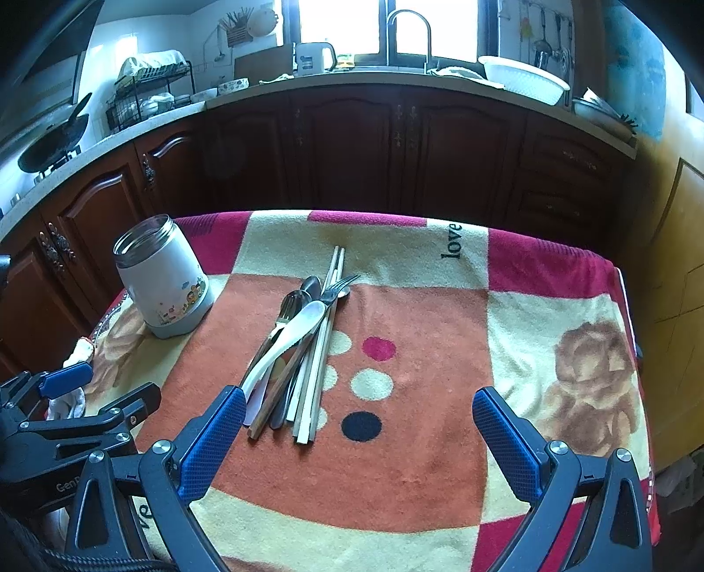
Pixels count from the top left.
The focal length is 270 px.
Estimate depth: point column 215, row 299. About 33.0 centimetres from the camera.
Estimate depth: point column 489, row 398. About 9.9 centimetres from the camera.
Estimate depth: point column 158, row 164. About 67.4 centimetres from the camera.
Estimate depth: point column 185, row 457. About 6.3 centimetres from the camera.
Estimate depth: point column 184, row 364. About 26.2 centimetres from the camera.
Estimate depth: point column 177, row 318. About 27.2 centimetres from the camera.
